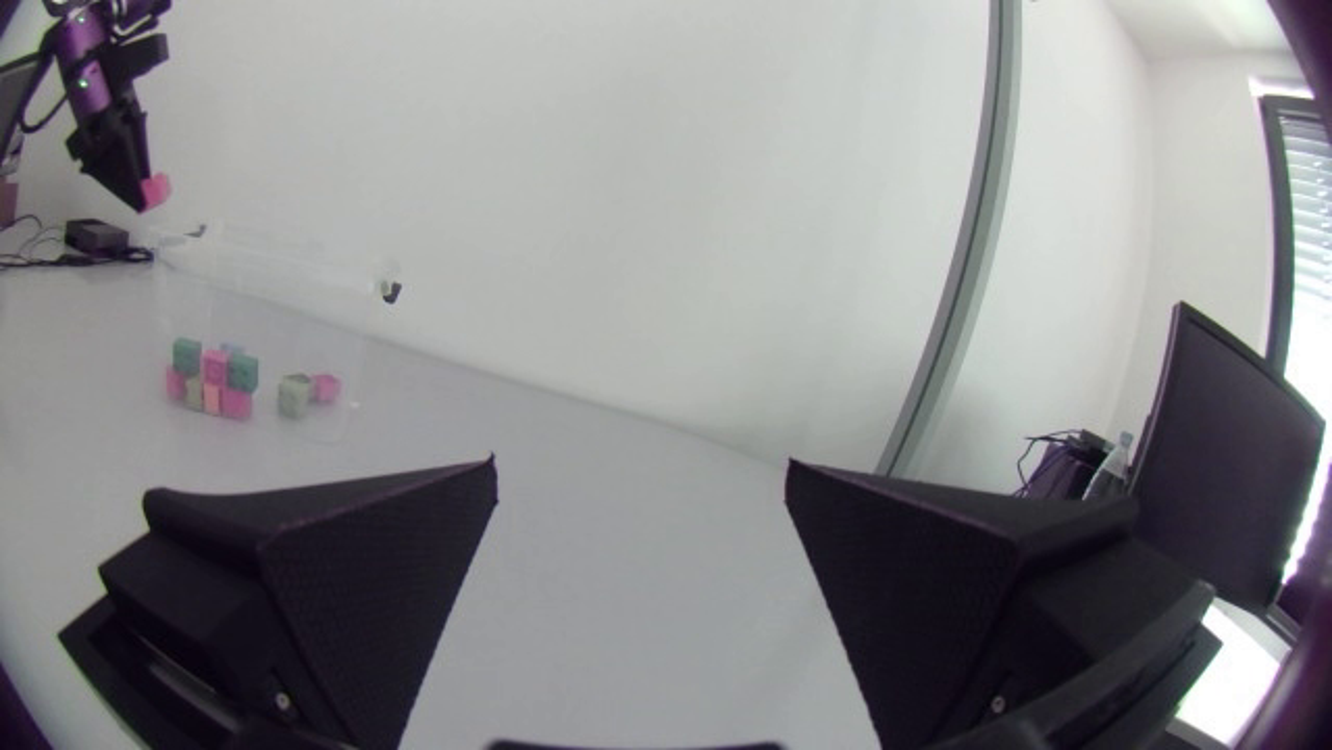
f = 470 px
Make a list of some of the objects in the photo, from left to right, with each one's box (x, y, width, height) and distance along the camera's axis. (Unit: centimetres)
teal cube: [227, 352, 31, 42]; 33.0 cm
teal cube: [279, 375, 35, 44]; 36.2 cm

